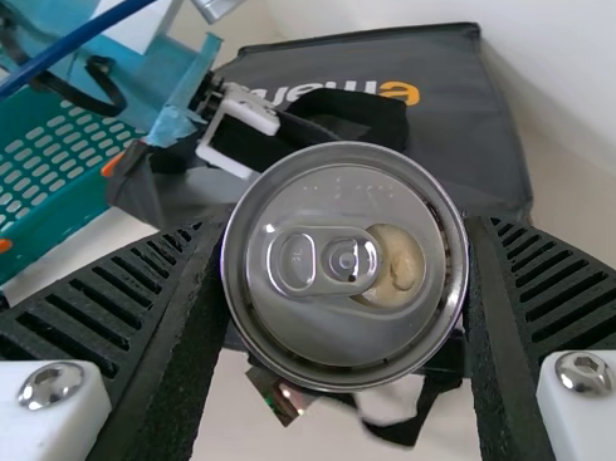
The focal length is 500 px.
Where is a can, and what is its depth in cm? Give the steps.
Position in the image: (345, 258)
Endpoints: (227, 295), (466, 235)
Size in pixels = √((466 - 227)² + (295 - 235)²) = 246 px
Real size ≈ 5.3 cm
Depth = focal length · real size / size in pixels = 500 · 5.3 / 246 = 10.8 cm
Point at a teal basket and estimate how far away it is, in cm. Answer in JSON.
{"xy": [45, 148], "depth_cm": 74.5}
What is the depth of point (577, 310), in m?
0.08
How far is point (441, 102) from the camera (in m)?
0.40
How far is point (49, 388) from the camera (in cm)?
6.1
